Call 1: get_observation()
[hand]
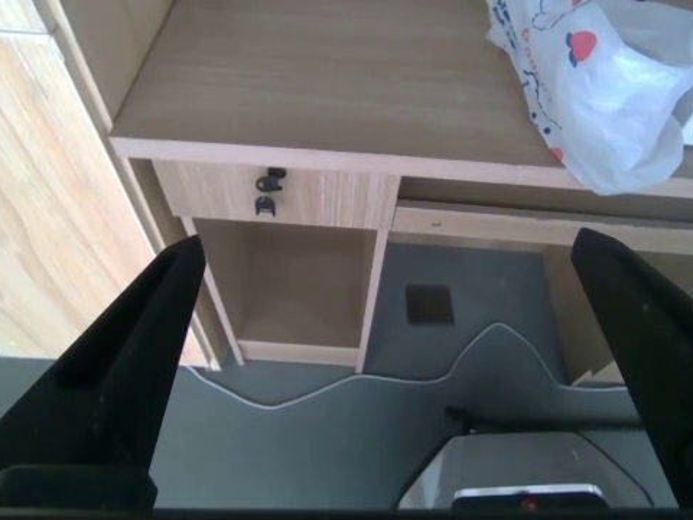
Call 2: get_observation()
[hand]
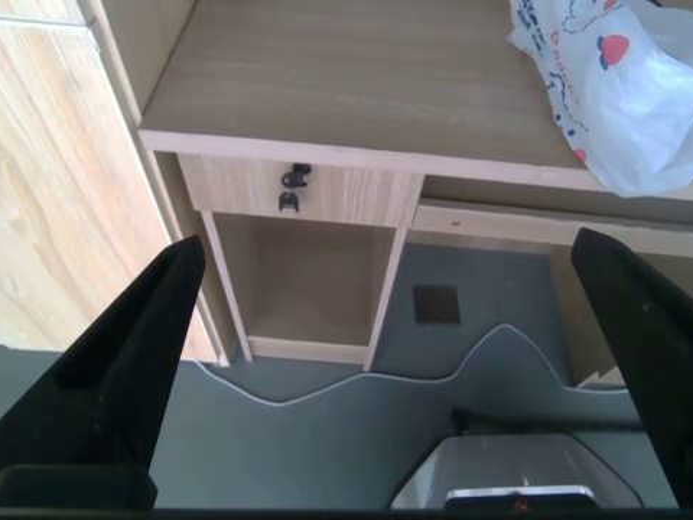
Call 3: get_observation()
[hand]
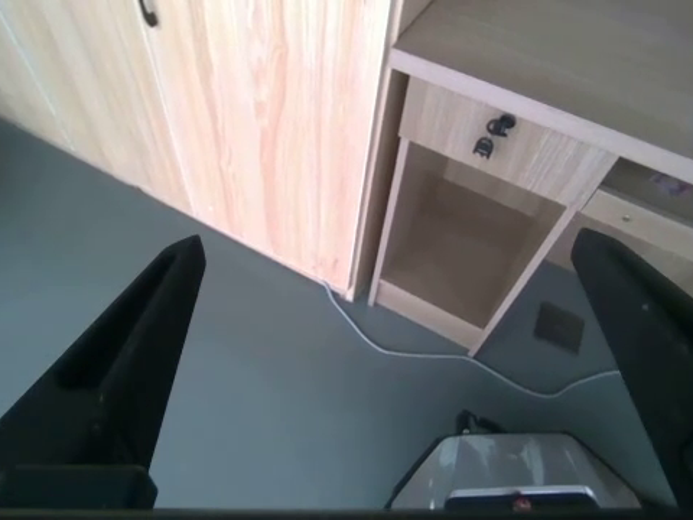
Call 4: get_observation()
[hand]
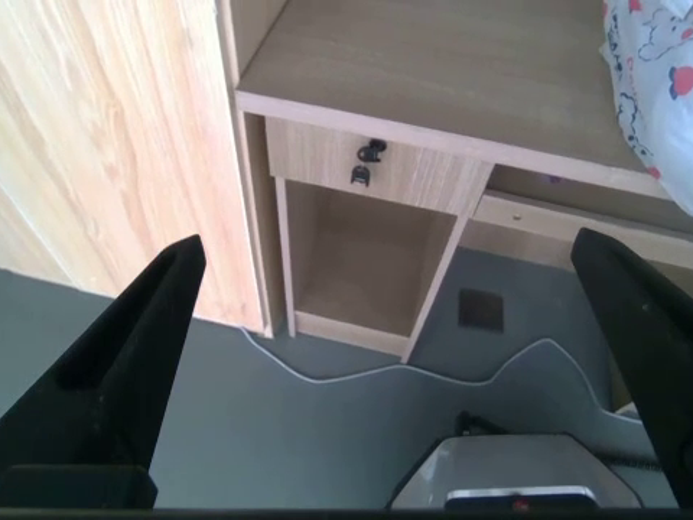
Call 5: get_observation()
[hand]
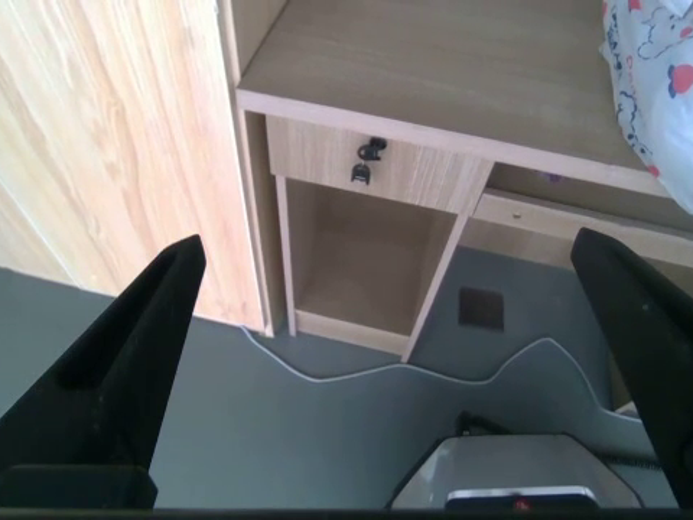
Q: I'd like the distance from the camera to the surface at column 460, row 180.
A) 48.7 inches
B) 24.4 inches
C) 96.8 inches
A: B) 24.4 inches
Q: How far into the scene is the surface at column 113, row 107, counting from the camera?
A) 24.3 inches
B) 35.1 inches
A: A) 24.3 inches
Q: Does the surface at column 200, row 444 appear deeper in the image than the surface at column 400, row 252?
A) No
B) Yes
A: A) No
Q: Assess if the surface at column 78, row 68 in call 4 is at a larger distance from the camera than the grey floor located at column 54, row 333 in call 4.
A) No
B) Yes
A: A) No
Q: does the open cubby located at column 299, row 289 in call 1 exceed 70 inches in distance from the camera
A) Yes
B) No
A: B) No
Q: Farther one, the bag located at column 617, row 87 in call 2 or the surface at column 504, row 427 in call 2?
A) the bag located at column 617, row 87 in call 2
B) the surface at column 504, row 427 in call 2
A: B) the surface at column 504, row 427 in call 2
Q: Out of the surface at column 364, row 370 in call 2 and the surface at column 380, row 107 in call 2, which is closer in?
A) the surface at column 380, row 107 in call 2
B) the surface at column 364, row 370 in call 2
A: A) the surface at column 380, row 107 in call 2
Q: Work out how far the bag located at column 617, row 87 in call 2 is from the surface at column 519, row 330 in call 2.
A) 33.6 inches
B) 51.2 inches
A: A) 33.6 inches
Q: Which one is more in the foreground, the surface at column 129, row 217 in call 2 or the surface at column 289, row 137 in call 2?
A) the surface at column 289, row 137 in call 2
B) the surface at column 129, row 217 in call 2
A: A) the surface at column 289, row 137 in call 2
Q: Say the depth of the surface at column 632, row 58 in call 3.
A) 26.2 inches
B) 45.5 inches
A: A) 26.2 inches
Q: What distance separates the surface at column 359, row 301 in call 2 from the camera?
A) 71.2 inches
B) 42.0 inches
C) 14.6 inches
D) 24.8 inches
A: B) 42.0 inches
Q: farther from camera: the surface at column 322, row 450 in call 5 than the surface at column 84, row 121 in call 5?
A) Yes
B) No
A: A) Yes
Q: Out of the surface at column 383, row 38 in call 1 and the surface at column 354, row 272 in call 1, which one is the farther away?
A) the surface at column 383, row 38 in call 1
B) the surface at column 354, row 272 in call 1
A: B) the surface at column 354, row 272 in call 1
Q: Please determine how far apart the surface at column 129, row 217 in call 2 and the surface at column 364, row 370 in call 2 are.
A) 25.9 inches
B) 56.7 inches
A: A) 25.9 inches
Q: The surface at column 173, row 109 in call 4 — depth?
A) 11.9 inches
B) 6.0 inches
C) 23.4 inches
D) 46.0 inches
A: C) 23.4 inches
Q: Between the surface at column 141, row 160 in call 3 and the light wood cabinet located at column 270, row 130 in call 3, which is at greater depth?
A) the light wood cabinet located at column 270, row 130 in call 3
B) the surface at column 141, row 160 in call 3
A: B) the surface at column 141, row 160 in call 3
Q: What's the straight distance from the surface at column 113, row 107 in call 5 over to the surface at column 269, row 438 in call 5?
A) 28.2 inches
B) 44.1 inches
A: A) 28.2 inches
